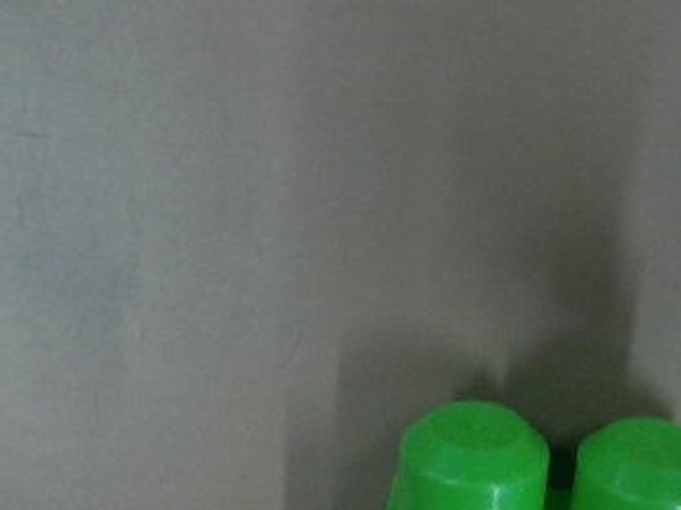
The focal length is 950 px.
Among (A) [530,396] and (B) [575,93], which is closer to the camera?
(B) [575,93]

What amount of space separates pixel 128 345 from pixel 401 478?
0.204 feet

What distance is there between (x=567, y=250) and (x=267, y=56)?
6.4cm

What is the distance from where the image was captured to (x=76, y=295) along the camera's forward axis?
19.4 cm

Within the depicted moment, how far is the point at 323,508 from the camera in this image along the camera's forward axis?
201mm

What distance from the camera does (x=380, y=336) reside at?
0.185 metres

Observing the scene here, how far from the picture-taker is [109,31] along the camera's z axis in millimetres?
175

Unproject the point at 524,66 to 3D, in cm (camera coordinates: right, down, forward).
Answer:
(3.2, -3.3, 16.2)

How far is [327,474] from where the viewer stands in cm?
19.8

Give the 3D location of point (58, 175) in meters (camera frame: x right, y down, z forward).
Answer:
(-0.052, -0.015, 0.186)

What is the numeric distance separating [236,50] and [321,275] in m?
0.044

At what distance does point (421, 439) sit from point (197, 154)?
66 millimetres

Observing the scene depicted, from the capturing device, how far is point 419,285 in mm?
180

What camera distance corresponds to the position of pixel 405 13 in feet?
0.536

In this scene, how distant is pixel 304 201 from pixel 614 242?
58 mm

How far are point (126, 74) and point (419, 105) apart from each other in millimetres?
53

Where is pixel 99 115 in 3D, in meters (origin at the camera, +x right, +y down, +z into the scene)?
(-0.044, -0.026, 0.180)

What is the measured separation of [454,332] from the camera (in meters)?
0.182

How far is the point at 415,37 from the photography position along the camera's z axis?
0.539ft
